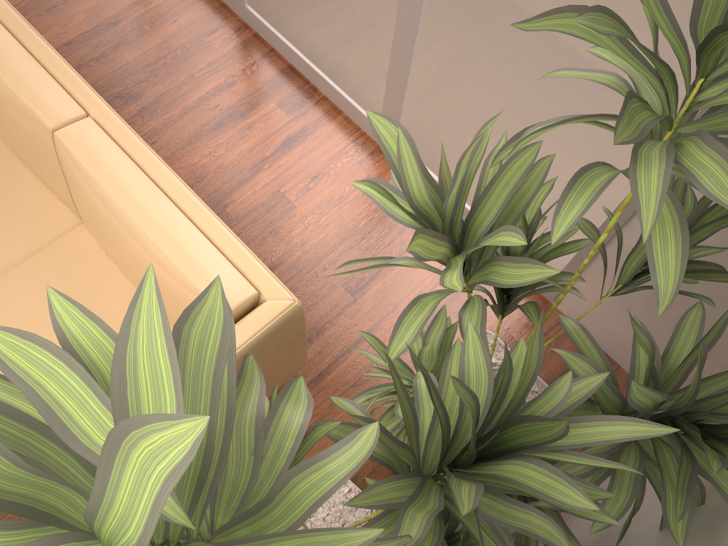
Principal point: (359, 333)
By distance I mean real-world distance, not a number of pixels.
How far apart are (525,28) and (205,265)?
1.04m

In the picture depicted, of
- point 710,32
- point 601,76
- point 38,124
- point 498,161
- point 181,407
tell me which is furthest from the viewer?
point 38,124

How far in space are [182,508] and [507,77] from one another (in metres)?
1.85

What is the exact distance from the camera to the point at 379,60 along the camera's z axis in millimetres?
2478

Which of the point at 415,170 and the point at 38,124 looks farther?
the point at 38,124

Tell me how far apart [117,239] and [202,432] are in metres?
1.69

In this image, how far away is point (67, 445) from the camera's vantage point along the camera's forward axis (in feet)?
2.21

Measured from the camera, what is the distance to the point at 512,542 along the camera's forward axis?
1429 mm

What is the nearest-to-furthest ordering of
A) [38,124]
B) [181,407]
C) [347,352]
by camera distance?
[181,407] → [38,124] → [347,352]

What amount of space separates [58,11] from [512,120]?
2.35m

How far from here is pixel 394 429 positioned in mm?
1986

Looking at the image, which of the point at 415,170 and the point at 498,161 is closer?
the point at 415,170

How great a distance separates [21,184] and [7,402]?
74.7 inches

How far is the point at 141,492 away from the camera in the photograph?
0.44 meters

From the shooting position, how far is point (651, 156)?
40.2 inches

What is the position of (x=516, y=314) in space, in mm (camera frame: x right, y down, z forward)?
(672, -83, 2684)

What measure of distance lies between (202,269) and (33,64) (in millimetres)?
904

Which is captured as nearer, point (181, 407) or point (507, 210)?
point (181, 407)

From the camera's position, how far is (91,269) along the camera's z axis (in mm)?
2184

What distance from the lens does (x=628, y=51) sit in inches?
41.5

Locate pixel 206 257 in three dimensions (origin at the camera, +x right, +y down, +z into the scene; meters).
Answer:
(-0.43, -0.22, 1.77)

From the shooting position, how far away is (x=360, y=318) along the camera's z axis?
2.63 m

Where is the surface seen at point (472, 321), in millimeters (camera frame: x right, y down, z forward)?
(247, -27, 1374)
